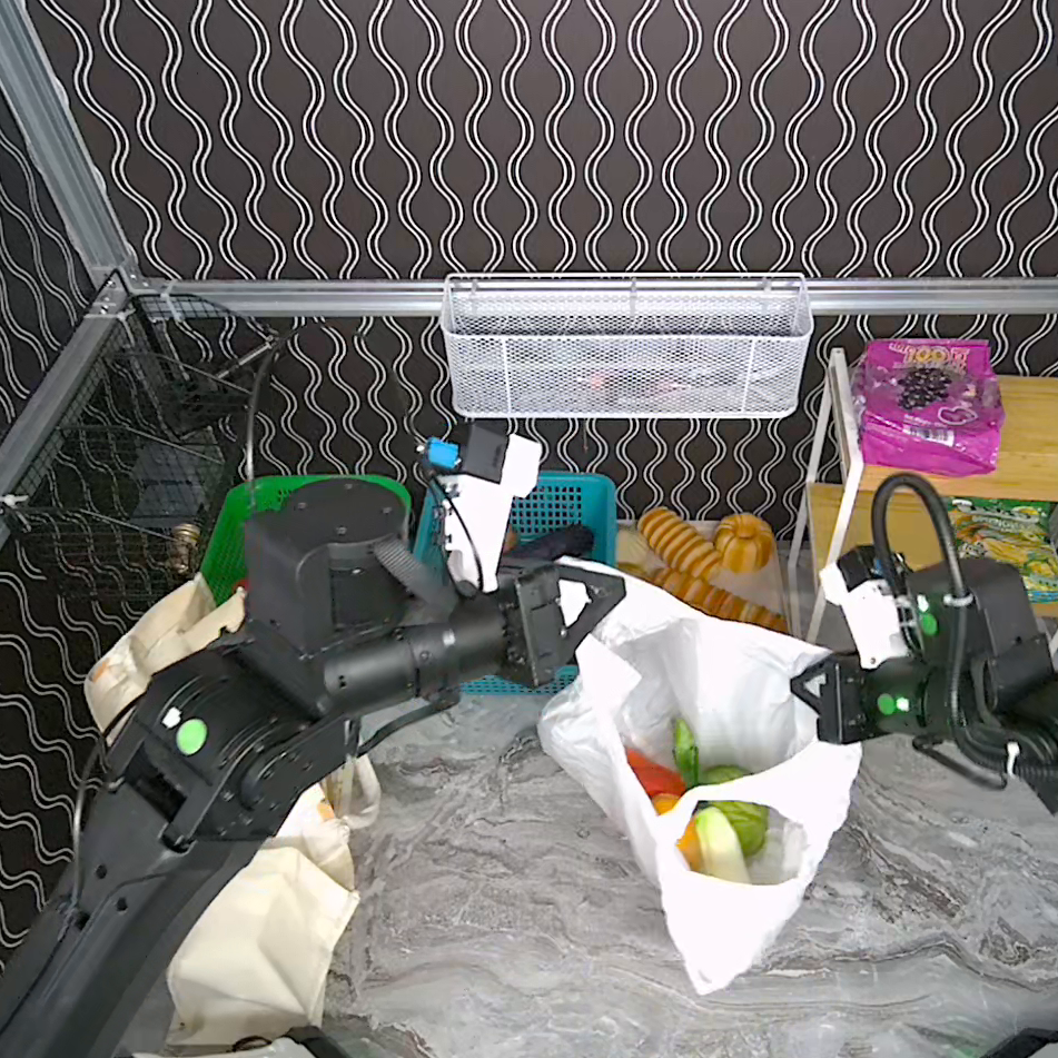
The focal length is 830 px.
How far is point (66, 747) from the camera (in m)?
0.86
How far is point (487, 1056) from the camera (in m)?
0.81
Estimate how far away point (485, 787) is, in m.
0.98
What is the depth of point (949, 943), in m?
0.87
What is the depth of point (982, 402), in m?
0.84
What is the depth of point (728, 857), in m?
0.79
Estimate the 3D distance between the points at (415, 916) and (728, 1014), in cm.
34.0
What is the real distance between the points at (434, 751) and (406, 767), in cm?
3.7
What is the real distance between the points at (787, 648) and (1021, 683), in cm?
18.1
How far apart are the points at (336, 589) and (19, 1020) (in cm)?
23.5
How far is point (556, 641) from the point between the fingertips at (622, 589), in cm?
6.6
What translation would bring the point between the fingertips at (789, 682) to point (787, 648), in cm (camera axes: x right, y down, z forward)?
-1.6, -3.1, -6.2
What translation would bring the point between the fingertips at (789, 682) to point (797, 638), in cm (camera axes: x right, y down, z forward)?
-0.9, -3.9, -6.6
